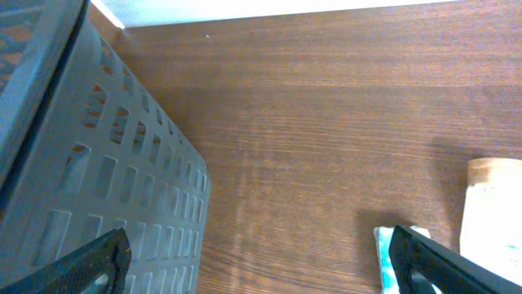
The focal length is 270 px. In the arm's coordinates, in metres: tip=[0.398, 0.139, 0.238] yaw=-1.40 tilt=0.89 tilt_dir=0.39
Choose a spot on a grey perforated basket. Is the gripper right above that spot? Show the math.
Grey perforated basket: pixel (112, 174)
Spot straight below the gripper: (314, 255)
Gap right in the picture ≈ -0.105 m
Gap up in the picture ≈ 0.044 m
Picture right, in the arm's axes = (cos(yaw), sin(yaw)) = (cos(-1.40), sin(-1.40)) = (0.170, -0.985)
Picture up, in the arm's axes = (-sin(yaw), cos(yaw)) = (0.985, 0.170)
Move = gap right * picture right + gap up * picture up = -0.105 * (0.170, -0.985) + 0.044 * (0.985, 0.170) = (0.025, 0.111) m
Target = tip + move = (0.398, 0.139) + (0.025, 0.111) = (0.423, 0.250) m
Distance to move = sqrt(0.025^2 + 0.111^2) = 0.114 m
Lined up (within 0.02 m)? 0.114 >= 0.02, so no
